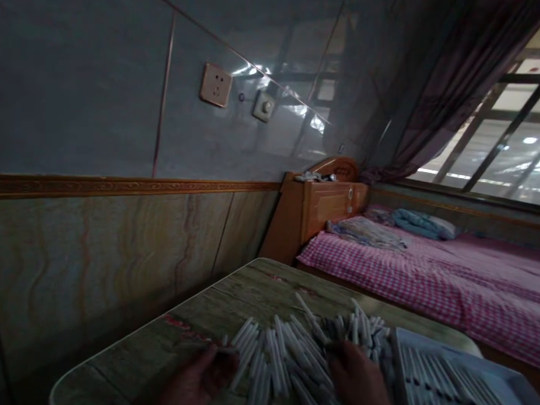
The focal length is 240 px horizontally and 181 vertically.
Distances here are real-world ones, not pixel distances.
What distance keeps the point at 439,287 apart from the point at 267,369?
78.7cm

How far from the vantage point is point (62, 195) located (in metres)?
0.42

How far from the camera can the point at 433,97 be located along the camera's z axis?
7.290 ft

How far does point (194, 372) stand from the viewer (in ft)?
0.99

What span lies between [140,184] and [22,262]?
0.29 m

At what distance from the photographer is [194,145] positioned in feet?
2.02

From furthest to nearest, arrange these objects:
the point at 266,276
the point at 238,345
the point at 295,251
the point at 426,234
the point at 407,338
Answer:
1. the point at 426,234
2. the point at 295,251
3. the point at 266,276
4. the point at 407,338
5. the point at 238,345

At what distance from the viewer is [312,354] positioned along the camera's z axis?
431mm

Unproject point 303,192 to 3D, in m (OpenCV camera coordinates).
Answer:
(0.142, -0.058, 1.059)

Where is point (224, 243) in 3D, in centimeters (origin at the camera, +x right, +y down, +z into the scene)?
(-18.1, 21.6, 92.3)

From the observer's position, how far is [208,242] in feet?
2.73

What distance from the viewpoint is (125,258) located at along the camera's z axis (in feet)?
1.89

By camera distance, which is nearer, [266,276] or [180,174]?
[180,174]

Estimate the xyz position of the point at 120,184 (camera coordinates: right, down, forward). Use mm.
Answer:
(-313, -49, 496)

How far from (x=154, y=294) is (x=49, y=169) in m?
0.56

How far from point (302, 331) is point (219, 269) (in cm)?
54.6

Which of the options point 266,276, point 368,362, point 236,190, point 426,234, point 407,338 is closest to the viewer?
point 368,362

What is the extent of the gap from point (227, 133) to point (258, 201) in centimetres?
42.1

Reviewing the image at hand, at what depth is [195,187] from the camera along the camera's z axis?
2.214ft

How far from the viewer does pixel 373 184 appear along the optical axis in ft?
8.19

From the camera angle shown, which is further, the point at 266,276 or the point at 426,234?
the point at 426,234

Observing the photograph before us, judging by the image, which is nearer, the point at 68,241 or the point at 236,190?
the point at 68,241

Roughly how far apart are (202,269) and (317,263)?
47.4 centimetres
